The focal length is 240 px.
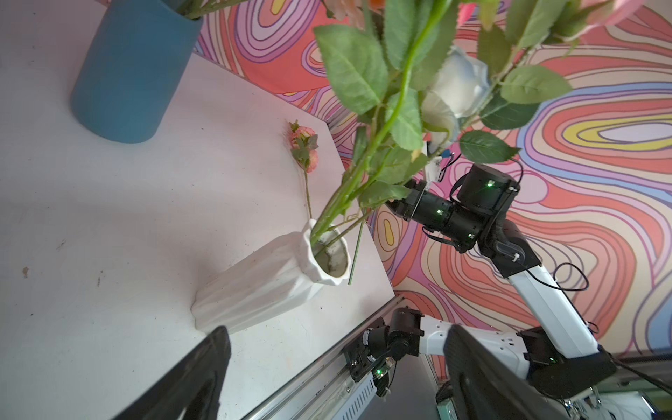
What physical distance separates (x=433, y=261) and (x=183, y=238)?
0.71 metres

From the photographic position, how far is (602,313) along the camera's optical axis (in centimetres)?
57.3

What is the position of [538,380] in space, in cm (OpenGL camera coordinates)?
(34.9, -28.2, -40.6)

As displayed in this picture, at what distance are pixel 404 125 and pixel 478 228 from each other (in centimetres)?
30.6

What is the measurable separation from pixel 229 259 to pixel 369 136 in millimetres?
347

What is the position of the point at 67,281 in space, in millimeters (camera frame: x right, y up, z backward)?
(-297, -78, -258)

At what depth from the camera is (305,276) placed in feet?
0.77

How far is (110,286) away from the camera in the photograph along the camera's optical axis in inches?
11.09

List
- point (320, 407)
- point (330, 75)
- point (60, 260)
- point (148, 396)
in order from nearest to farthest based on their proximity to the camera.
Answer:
point (148, 396) → point (330, 75) → point (60, 260) → point (320, 407)

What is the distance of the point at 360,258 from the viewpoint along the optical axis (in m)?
0.73

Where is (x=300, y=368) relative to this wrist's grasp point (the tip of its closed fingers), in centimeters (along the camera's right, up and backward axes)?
(-6.6, -22.3, -32.7)

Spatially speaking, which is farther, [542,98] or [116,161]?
[116,161]

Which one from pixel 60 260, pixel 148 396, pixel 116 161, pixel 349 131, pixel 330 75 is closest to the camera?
pixel 148 396

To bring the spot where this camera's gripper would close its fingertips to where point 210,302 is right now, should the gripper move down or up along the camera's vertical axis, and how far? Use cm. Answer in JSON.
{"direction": "down", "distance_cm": 6.7}

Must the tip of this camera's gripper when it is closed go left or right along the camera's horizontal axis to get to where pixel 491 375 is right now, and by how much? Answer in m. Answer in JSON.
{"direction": "right", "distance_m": 0.046}

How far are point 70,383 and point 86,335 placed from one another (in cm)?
4.0

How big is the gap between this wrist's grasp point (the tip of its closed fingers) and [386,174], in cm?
15.1

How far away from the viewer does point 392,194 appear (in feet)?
0.70

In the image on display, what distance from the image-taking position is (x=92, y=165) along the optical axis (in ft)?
1.05

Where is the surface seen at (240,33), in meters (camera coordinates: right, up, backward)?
(-0.251, 0.422, -0.612)

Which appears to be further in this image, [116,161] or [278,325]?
[278,325]

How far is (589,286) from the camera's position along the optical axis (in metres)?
0.58

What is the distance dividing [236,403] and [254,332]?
0.09 meters

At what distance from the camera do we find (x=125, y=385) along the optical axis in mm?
257

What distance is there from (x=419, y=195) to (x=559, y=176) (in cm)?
49.4

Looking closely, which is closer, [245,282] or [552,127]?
[245,282]

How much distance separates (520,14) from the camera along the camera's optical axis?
17.3 cm
